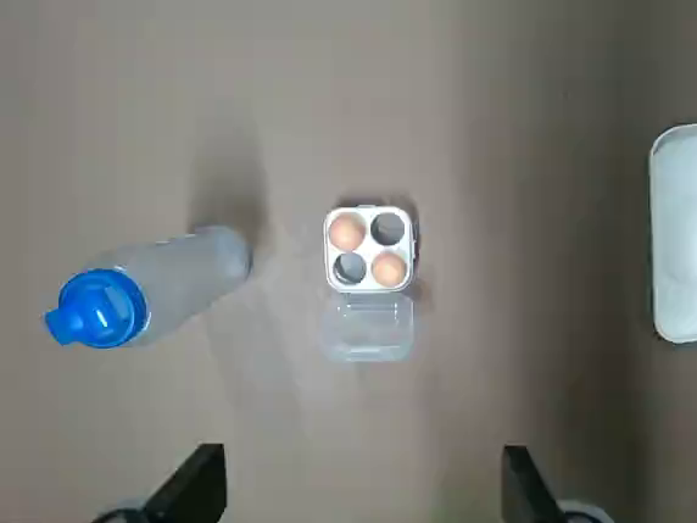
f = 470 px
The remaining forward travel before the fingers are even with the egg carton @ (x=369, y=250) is 16.6 inches.
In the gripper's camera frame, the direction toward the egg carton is up.
